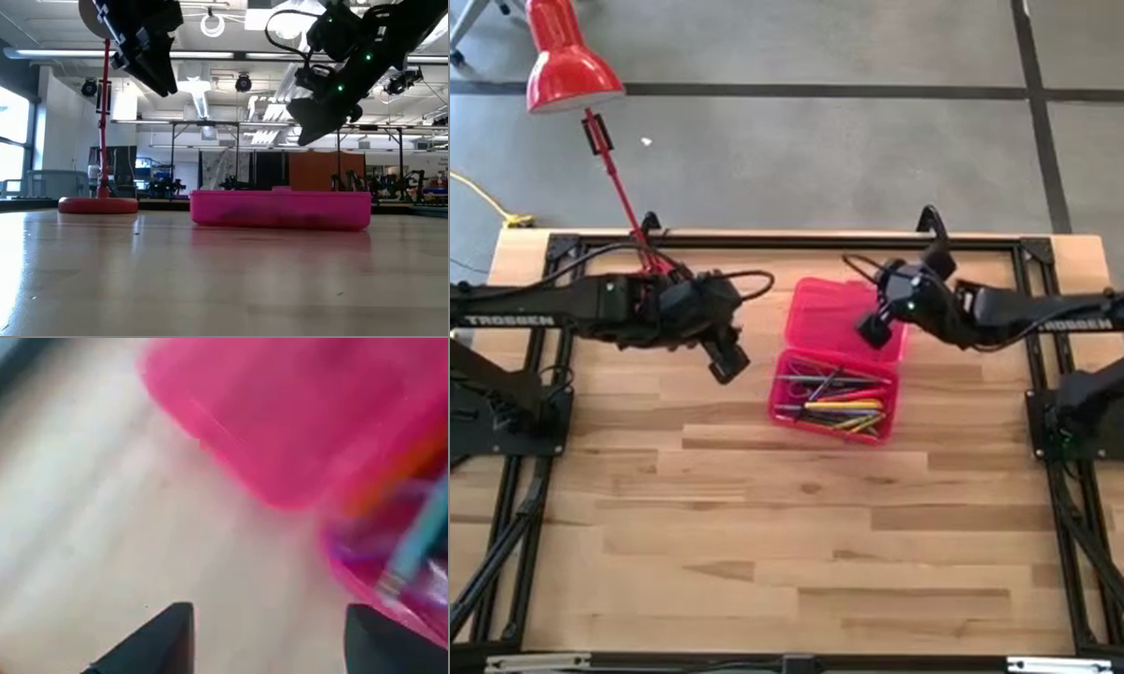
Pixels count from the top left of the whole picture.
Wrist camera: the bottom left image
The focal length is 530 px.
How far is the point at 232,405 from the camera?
1.151ft

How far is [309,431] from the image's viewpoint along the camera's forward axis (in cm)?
34.1

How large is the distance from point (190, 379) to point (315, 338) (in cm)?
9.0

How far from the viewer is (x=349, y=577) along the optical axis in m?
0.299

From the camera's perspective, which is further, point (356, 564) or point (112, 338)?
point (112, 338)

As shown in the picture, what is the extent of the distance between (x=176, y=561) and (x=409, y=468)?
0.151 metres

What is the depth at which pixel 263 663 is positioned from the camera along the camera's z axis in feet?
0.948

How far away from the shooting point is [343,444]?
33.4 centimetres

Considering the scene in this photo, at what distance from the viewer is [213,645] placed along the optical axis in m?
0.296

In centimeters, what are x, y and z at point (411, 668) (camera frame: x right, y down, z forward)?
(2.8, 2.4, 7.6)

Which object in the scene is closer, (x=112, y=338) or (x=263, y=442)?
(x=263, y=442)

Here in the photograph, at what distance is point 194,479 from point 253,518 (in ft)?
0.154

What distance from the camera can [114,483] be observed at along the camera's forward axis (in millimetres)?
342

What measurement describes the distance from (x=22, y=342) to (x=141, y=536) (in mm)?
167

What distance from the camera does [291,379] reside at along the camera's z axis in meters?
0.356

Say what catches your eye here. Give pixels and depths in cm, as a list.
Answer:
- box (445, 520): 29.5 cm

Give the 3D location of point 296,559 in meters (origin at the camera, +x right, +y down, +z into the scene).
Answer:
(0.043, 0.032, 0.310)

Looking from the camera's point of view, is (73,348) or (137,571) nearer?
(137,571)
